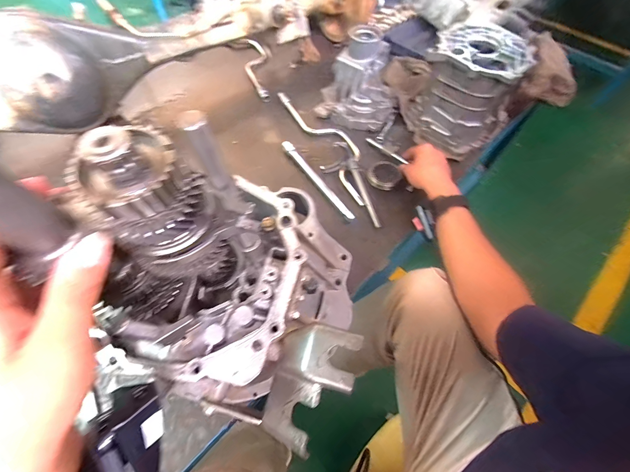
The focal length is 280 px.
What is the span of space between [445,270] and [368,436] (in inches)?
28.48

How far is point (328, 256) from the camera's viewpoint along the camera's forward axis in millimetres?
448

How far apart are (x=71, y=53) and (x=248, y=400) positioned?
67.3 cm

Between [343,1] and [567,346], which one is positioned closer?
[567,346]

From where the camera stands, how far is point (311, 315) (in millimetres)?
371

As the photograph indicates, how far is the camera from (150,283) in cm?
23.2

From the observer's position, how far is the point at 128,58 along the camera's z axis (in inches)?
22.35

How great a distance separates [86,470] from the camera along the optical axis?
0.17 meters

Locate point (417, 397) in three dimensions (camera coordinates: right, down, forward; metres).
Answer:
(0.161, 0.253, 0.433)

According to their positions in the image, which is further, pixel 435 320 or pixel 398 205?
pixel 398 205

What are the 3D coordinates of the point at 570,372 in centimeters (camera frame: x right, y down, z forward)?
(26.0, 13.9, 28.1)

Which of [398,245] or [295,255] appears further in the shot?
[398,245]

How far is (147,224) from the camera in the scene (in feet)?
0.56

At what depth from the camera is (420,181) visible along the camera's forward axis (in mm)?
515

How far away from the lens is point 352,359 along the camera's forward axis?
24.17 inches

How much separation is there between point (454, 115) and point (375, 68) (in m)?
0.21

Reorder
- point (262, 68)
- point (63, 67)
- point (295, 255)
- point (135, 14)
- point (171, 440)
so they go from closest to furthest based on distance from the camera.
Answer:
1. point (295, 255)
2. point (171, 440)
3. point (63, 67)
4. point (262, 68)
5. point (135, 14)

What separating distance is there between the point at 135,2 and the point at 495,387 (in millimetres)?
2470

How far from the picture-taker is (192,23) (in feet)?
1.98

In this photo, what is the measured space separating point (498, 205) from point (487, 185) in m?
0.21

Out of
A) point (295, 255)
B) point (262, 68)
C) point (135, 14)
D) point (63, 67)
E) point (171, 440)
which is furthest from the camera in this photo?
point (135, 14)

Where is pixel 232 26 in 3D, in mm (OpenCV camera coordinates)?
(-189, -478, 631)

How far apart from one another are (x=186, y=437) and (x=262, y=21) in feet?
2.65
